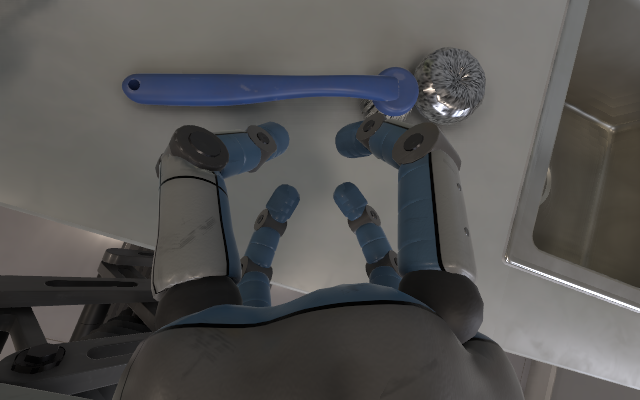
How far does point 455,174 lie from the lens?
60 millimetres

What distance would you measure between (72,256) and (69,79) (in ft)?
3.357

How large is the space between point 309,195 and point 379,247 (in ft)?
0.366

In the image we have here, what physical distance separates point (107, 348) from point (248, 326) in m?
0.352

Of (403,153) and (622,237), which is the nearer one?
(403,153)

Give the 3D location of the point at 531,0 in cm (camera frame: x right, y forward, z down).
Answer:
(25.2, 27.6, -23.7)

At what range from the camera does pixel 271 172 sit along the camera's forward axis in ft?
0.696

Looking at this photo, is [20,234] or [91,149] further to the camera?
[20,234]

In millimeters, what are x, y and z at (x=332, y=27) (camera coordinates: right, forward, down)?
(12, 228, -170)

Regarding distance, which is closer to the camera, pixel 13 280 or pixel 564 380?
pixel 13 280

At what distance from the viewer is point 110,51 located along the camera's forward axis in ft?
0.629

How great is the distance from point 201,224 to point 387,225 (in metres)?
0.204

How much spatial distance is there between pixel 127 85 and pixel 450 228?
0.241 meters

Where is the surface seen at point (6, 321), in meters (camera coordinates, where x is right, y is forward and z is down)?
(-0.390, 0.289, 0.151)

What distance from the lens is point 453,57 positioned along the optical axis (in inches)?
8.35

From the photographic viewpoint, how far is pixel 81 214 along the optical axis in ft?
0.602

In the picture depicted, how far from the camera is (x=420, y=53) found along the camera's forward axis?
0.805 ft

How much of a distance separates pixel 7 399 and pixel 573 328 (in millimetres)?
528

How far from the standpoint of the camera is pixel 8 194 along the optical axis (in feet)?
0.575

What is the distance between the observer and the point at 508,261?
253 millimetres

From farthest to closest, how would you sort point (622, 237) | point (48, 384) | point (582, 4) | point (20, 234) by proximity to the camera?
point (20, 234) → point (622, 237) → point (582, 4) → point (48, 384)

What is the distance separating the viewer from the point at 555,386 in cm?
110.1

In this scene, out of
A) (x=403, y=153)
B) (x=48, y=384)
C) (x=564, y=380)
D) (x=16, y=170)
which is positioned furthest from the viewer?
(x=564, y=380)
